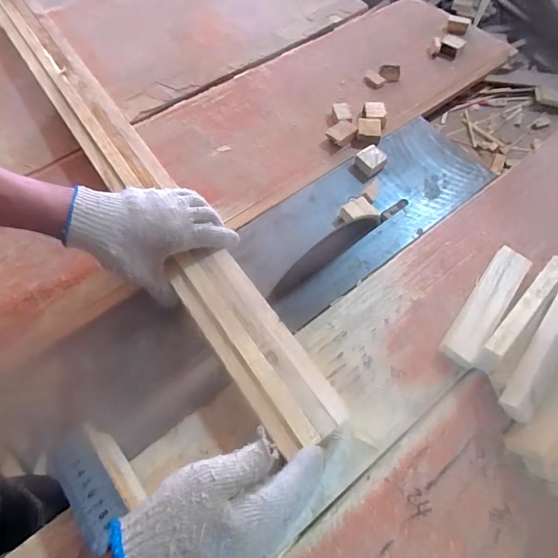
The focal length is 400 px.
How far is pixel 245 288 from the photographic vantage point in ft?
1.388

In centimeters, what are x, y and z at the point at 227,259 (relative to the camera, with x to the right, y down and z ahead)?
(-5.8, -2.2, 44.2)

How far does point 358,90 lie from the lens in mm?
641

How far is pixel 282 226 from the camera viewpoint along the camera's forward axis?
0.513 m

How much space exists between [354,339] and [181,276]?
202 mm

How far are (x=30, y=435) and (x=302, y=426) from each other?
0.897 feet

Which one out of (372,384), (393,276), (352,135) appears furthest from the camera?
(352,135)

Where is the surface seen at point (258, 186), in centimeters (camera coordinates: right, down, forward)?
(-2.9, -12.7, 54.2)

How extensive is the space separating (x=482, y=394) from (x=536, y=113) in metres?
1.755

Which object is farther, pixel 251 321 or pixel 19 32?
pixel 19 32

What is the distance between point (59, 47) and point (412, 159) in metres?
0.597

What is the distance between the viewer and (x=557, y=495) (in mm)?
366

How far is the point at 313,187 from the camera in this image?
1.762ft

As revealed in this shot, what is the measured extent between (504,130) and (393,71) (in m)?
1.336

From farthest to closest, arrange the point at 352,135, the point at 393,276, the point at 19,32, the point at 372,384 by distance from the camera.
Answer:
the point at 19,32 > the point at 352,135 > the point at 393,276 > the point at 372,384

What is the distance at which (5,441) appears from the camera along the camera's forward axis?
397 mm

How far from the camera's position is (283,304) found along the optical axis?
18.40 inches

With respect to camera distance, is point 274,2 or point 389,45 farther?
point 274,2

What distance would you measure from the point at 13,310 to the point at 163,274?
0.187 metres

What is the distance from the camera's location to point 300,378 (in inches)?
14.85

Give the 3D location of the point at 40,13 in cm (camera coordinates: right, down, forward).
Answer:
(-42.1, -46.8, 68.2)

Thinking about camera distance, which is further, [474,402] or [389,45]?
[389,45]

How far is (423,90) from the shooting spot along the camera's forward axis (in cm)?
63.9
